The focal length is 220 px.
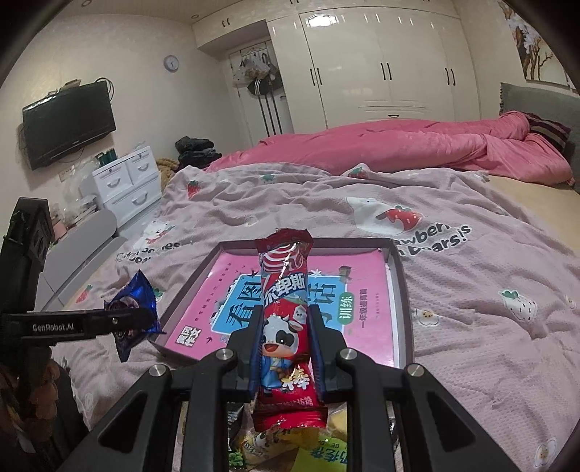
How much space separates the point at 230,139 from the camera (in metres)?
2.83

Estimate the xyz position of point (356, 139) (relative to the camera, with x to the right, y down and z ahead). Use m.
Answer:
(0.250, -0.412, 0.699)

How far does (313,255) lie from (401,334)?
0.634 ft

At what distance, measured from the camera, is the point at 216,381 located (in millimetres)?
62

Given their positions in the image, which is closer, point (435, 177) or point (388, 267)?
point (388, 267)

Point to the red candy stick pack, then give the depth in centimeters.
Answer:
[284, 315], 10.7 centimeters

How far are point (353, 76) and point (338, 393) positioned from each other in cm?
270.8

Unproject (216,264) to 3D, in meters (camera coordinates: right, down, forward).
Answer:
(-0.125, 0.019, 0.381)

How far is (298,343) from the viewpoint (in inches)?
3.93

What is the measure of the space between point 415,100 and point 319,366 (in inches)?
109.88

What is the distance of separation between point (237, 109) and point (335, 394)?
3.66 m

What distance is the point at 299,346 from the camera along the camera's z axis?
9.9 cm

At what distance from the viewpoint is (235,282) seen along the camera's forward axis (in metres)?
0.34

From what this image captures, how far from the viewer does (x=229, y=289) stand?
0.33 meters

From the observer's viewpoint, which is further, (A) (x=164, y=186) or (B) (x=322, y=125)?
(B) (x=322, y=125)

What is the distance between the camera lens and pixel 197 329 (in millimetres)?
273

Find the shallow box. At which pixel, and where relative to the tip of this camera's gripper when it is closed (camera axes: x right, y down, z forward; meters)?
(402, 290), offset (0.137, 0.007, 0.110)

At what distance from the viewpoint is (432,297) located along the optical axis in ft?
0.78

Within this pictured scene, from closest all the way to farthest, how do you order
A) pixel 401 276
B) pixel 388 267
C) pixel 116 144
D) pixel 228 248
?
1. pixel 401 276
2. pixel 388 267
3. pixel 228 248
4. pixel 116 144
